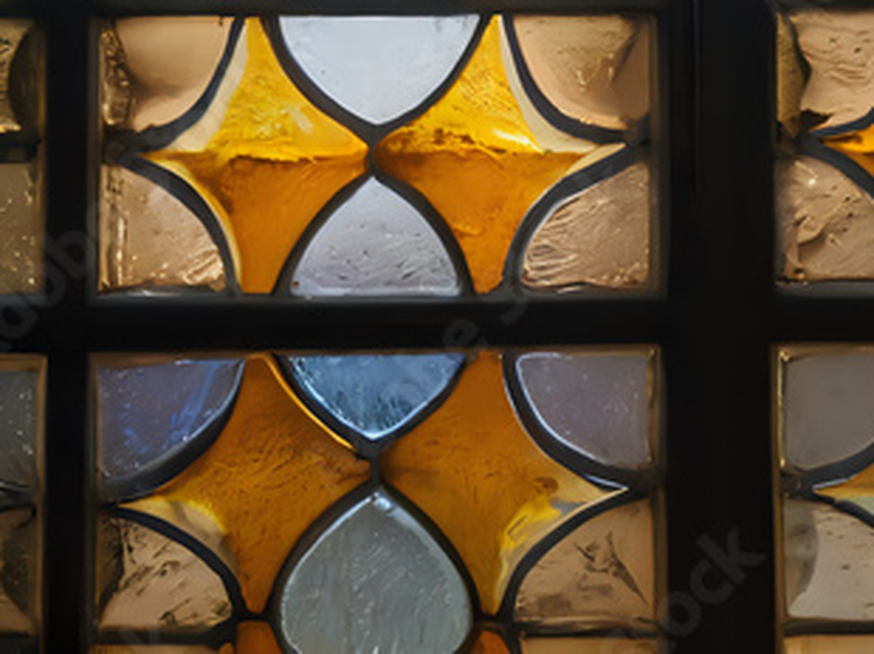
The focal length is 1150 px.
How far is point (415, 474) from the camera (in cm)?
60.8
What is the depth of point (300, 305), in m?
0.601
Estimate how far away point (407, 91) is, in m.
0.613
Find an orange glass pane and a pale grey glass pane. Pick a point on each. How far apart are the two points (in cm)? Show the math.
Orange glass pane: pixel (480, 162), depth ≈ 61.4 cm
Pale grey glass pane: pixel (379, 57), depth ≈ 61.2 cm
Gap across the image ≈ 7.8 cm
Depth gap = 61.4 - 61.2 = 0.2 cm
Total distance = √(gap across the image² + depth gap²) = √(7.8² + 0.2²) = 7.8 cm
